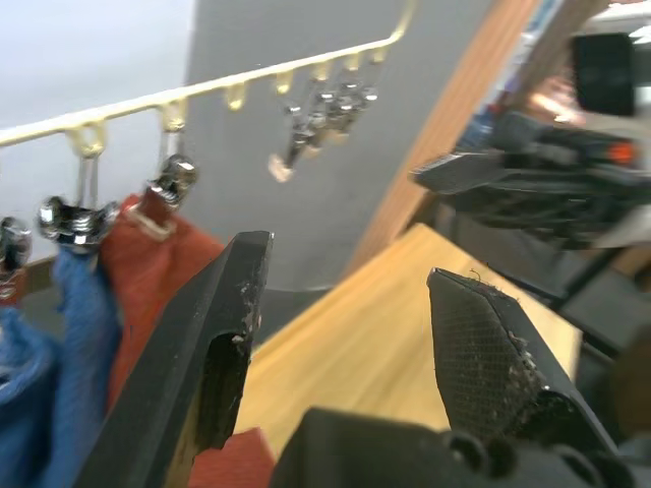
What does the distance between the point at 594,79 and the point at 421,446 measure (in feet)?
0.686

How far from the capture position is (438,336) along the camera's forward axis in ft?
0.313

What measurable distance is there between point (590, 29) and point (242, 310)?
0.691 ft

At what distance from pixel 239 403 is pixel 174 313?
0.063 ft

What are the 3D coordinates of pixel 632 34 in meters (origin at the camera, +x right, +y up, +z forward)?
(0.133, 0.092, 0.172)

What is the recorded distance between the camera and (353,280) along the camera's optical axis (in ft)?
1.769

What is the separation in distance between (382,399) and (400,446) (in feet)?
1.270

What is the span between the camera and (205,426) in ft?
0.218

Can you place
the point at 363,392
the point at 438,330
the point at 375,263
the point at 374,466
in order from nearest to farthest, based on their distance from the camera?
the point at 374,466, the point at 438,330, the point at 363,392, the point at 375,263

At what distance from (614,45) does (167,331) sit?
21.8cm

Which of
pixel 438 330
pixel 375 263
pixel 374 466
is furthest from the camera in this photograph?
pixel 375 263

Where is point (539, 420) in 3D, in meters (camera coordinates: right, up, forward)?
(0.033, -0.027, 0.062)

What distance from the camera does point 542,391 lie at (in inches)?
2.39

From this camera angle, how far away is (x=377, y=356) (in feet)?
1.457

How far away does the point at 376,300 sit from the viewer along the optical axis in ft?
1.689

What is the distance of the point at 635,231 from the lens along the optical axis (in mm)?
188

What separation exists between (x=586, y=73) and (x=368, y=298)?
1.206 feet

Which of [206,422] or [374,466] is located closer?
[374,466]

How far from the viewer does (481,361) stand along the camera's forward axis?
0.247 ft

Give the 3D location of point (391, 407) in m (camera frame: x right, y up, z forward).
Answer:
(0.064, -0.161, 0.395)

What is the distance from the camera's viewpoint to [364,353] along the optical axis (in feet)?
1.463

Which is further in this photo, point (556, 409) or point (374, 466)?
point (556, 409)
